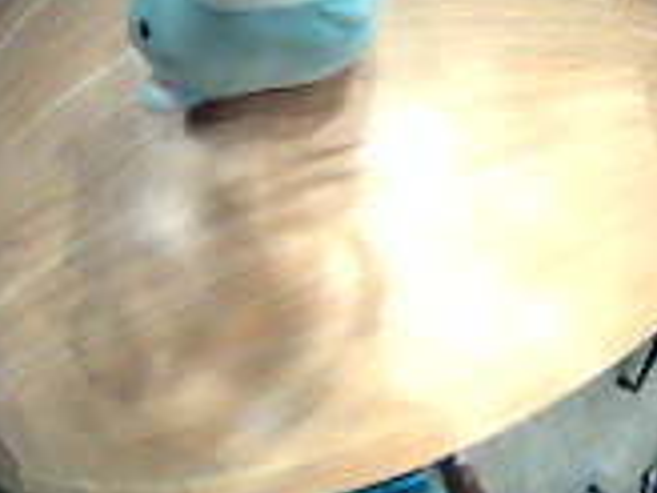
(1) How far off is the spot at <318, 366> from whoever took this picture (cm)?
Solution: 17.3 cm
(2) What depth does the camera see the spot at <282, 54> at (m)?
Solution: 0.102 m
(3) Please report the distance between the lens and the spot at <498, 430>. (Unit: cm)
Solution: 17.0 cm
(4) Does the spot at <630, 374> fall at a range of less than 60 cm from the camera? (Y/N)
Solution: N
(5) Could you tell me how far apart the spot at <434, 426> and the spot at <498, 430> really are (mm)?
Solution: 50 mm
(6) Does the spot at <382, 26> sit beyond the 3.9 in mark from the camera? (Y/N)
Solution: Y
